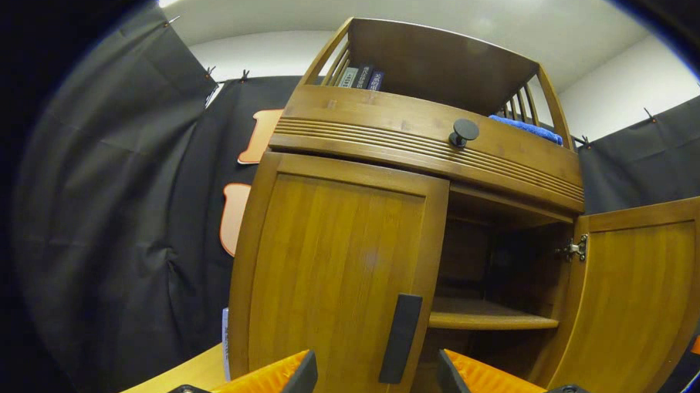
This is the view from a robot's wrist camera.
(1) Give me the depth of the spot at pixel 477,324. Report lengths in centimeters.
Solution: That's 28.9 cm.
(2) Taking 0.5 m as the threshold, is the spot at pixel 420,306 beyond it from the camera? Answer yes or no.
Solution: no
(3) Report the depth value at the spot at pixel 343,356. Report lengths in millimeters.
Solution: I'd say 273 mm.
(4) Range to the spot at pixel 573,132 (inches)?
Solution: I'd say 44.4 in.
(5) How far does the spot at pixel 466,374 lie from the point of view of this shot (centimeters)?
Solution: Depth: 8.6 cm.
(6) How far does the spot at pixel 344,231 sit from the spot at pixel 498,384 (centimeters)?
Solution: They're about 27.1 cm apart.
